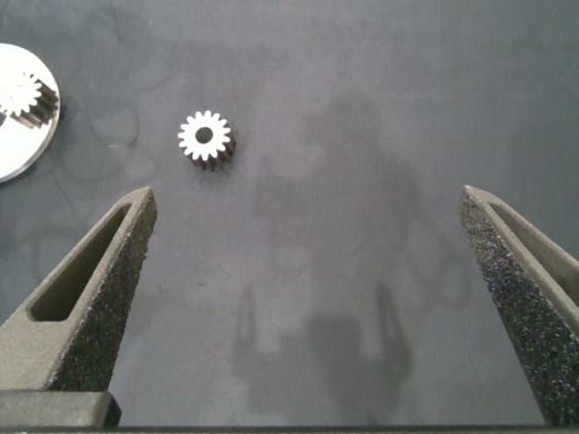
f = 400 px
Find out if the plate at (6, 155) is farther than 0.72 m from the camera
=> No
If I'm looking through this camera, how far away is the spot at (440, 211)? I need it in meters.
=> 0.319
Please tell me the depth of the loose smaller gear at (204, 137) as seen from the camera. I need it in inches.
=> 12.8
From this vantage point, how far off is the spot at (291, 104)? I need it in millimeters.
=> 344
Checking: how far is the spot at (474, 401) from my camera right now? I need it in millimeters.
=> 289
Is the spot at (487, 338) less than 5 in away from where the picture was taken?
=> No
